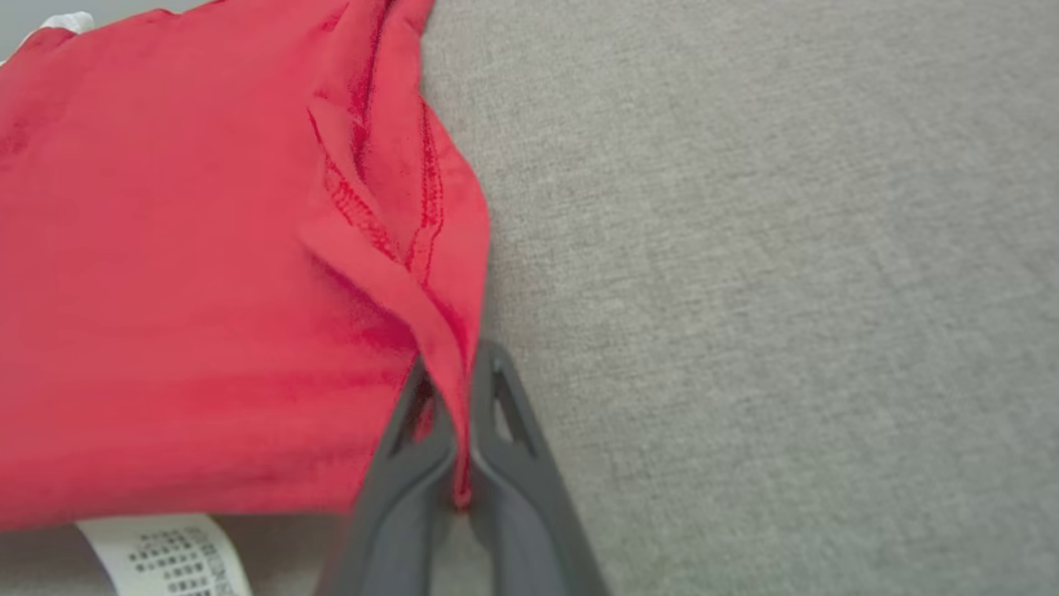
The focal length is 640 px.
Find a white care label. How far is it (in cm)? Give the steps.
Location: (170, 560)
Endpoints: (110, 578), (234, 551)
Size in pixels = √((234 - 110)² + (578 - 551)²) = 127 px
True size ≈ 2.6 cm
Distance from the camera = focal length × true size / size in pixels = 640 × 2.6 / 127 = 13.1 cm
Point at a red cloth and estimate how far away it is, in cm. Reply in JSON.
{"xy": [73, 301], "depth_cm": 18.2}
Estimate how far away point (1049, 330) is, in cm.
12.4
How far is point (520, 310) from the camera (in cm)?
15.4
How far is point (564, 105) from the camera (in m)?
0.201
